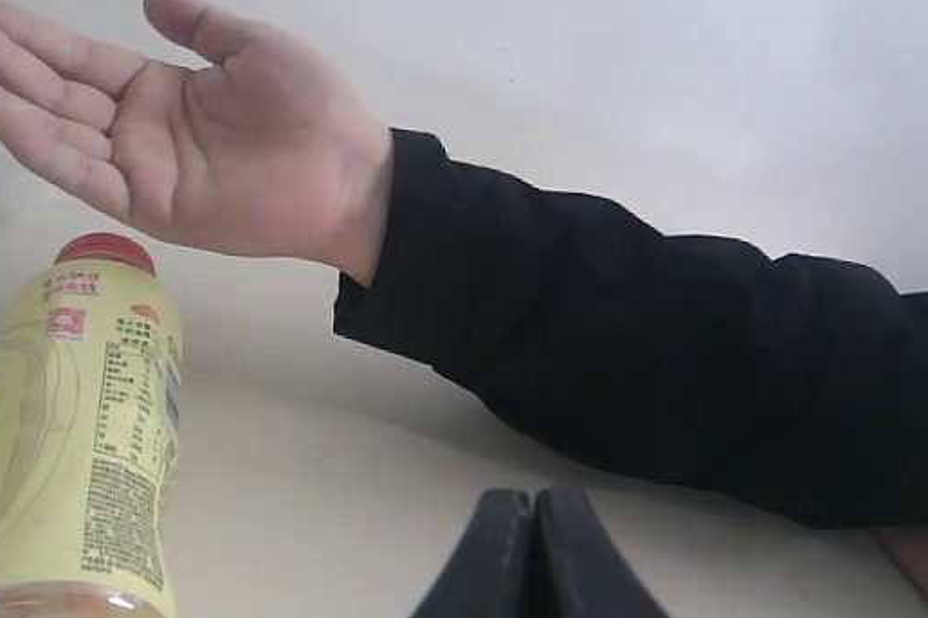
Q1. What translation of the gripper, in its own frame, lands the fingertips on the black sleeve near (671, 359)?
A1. right: 2.6 inches / down: 3.2 inches / forward: 9.8 inches

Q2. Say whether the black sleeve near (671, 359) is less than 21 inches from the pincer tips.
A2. yes

